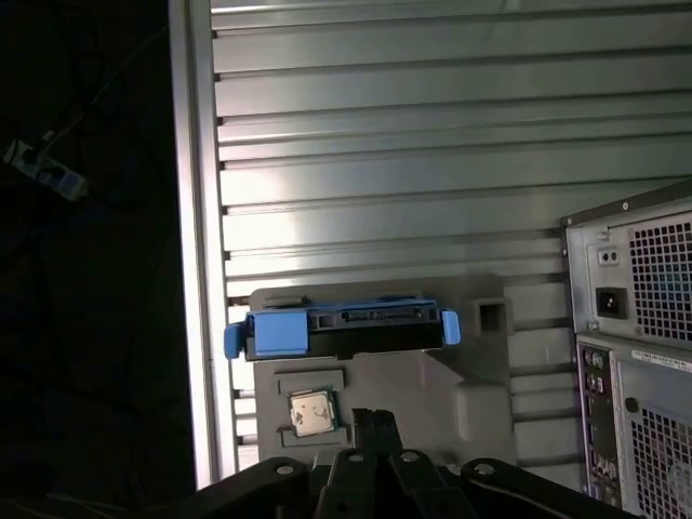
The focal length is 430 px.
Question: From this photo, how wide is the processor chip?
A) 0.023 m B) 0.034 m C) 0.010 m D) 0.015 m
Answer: B

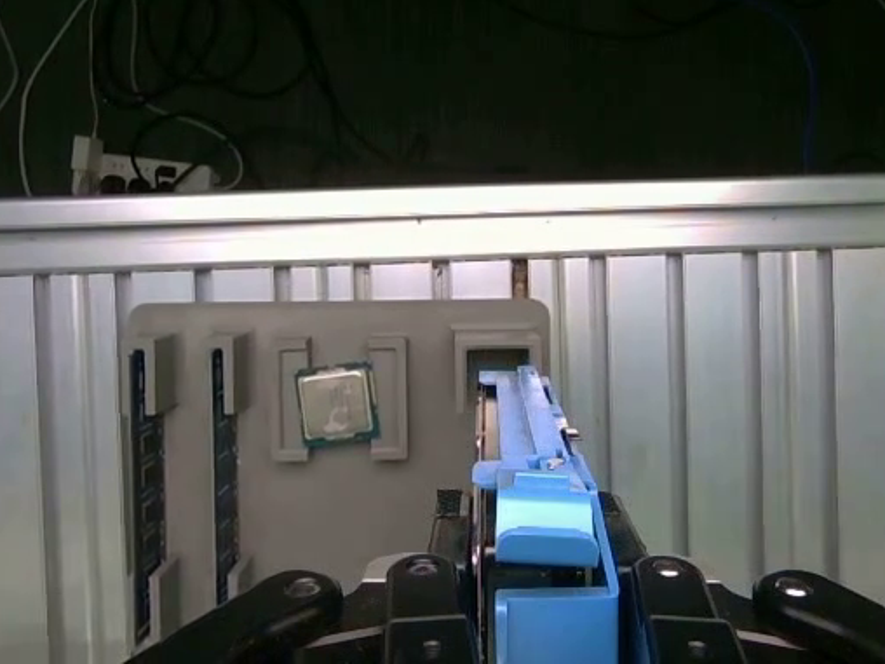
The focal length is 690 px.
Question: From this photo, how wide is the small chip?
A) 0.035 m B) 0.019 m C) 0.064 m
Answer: A

